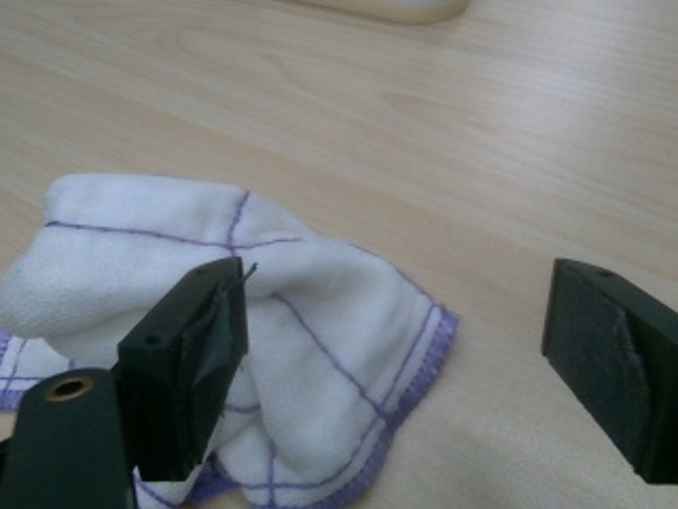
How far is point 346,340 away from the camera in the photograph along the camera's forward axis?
0.139 m

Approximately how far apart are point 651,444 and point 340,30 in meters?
0.283

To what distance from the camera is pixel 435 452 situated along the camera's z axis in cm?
13.8

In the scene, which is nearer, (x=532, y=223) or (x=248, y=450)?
(x=248, y=450)

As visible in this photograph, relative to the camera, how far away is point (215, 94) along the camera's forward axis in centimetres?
26.1

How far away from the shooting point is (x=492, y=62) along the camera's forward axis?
25.6 cm

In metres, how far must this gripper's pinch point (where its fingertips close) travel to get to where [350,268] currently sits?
0.033

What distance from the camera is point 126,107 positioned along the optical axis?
0.262m

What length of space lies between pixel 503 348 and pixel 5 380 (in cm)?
17.4

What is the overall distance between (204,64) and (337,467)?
24.6 centimetres

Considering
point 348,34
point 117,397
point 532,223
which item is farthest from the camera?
point 348,34

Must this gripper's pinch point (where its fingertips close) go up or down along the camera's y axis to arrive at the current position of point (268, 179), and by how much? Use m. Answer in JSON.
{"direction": "up", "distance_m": 0.044}

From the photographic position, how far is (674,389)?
0.065 metres

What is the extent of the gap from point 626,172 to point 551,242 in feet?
0.181

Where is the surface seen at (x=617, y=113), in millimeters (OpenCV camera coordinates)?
(137, -69, 221)

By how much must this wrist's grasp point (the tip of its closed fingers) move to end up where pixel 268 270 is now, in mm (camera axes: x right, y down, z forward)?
(-32, -4, 18)

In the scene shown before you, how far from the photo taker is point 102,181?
13.4cm

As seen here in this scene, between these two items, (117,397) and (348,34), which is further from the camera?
(348,34)

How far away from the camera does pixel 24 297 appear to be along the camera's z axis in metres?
0.116

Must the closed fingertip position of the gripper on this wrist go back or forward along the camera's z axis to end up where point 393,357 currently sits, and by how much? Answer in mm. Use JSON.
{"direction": "forward", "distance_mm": 32}

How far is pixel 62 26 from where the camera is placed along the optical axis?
32.6 cm

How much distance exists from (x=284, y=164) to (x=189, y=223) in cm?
9.7

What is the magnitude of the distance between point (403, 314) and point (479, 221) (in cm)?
6.5

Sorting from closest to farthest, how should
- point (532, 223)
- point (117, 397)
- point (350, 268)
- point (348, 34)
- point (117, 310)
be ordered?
point (117, 397)
point (117, 310)
point (350, 268)
point (532, 223)
point (348, 34)

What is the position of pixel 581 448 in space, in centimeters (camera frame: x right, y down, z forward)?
(7.2, 5.8, 13.4)

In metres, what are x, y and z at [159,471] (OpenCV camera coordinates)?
(-0.027, 0.033, 0.070)

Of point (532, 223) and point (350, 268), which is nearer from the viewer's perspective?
point (350, 268)
